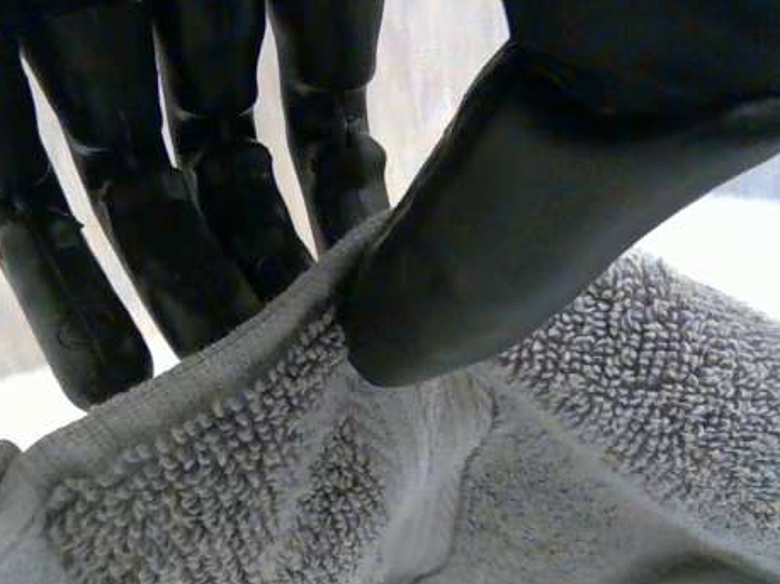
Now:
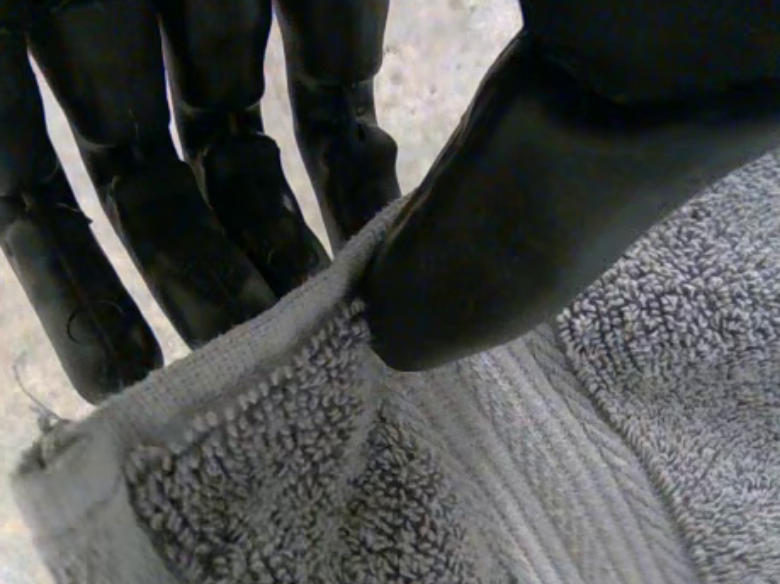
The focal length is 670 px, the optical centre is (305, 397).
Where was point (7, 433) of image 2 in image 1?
out of view
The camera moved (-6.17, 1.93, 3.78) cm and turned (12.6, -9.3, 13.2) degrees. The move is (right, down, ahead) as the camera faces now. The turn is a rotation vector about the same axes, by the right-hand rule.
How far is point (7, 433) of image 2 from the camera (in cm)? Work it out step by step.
In image 1: out of view, so can't triangulate
Depth by eye ≈ 56.5 cm
